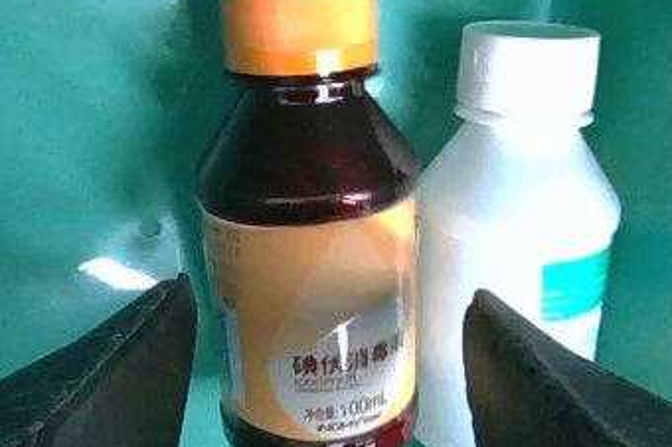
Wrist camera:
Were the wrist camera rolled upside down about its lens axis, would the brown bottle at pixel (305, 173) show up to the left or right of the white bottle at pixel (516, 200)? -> right
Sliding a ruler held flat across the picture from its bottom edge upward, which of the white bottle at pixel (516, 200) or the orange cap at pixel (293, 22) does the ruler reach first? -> the white bottle
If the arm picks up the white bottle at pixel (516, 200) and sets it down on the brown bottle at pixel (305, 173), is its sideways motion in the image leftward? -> yes
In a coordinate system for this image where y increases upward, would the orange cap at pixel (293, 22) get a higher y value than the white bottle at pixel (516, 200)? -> yes
